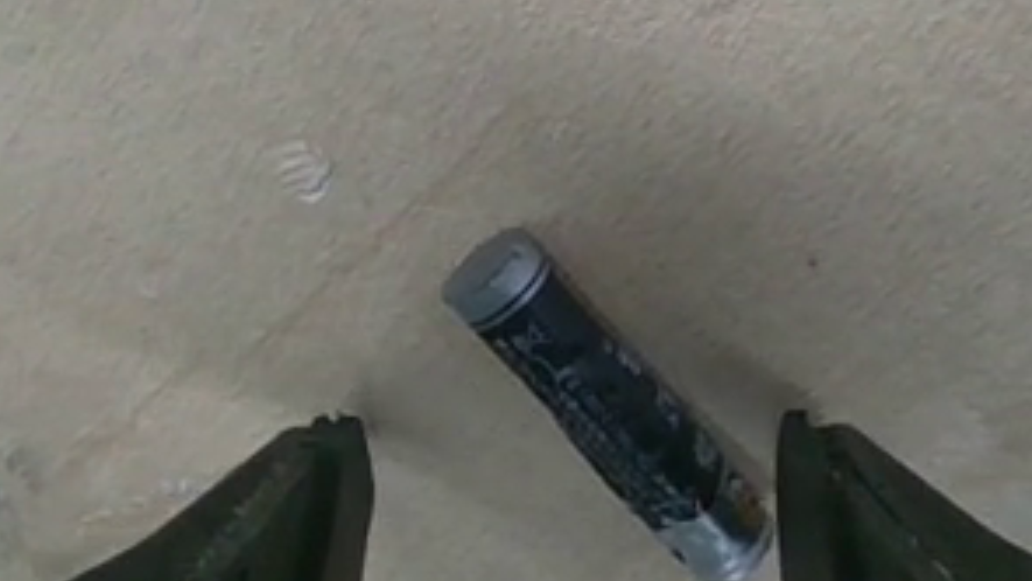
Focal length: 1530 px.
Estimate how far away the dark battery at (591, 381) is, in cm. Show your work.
Actual size ≈ 4.4 cm
Endpoints: (474, 249), (755, 566)
Apparent size = √((755 - 474)² + (566 - 249)²) = 424 px
Depth = focal length × actual size / apparent size = 1530 × 4.4 / 424 = 15.9 cm
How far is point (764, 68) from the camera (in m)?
0.139
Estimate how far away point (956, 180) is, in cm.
14.2
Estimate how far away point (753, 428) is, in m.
0.156
